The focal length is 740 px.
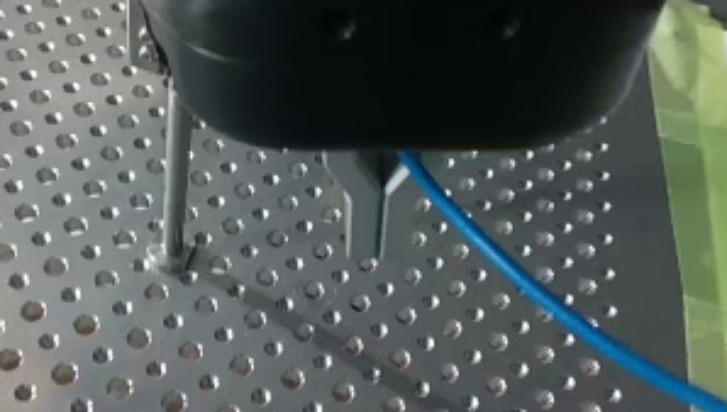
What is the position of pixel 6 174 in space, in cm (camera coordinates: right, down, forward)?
(-14.8, -1.3, 30.2)

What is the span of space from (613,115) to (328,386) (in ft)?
0.76

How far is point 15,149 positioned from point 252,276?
4.55 inches

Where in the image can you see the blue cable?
(552, 301)

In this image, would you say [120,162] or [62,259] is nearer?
[62,259]

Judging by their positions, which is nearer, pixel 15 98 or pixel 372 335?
pixel 372 335

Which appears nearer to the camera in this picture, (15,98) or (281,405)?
(281,405)

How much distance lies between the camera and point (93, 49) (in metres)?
0.35

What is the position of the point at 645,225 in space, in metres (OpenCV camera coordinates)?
(0.137, 0.010, 0.371)

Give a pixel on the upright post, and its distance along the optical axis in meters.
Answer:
[176,176], 0.257 meters

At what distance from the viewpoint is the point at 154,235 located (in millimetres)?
302

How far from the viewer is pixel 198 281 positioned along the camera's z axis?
296 millimetres

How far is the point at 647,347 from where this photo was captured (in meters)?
0.33

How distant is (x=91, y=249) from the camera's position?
0.29m

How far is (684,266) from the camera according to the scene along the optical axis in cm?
36.2

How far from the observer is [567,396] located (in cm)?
30.6

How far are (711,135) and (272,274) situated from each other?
0.27m

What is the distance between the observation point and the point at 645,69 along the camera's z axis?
44.3 centimetres

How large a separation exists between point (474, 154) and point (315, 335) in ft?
0.43
